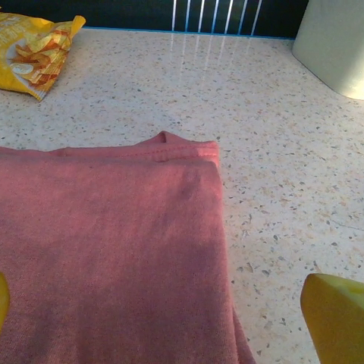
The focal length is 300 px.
The white tub at <350, 45> is located 30.2 centimeters from the end effector's fingertips.
You point straight at the packet at <6, 49> after moving 14.8 centimeters to the left and 5.8 centimeters up.
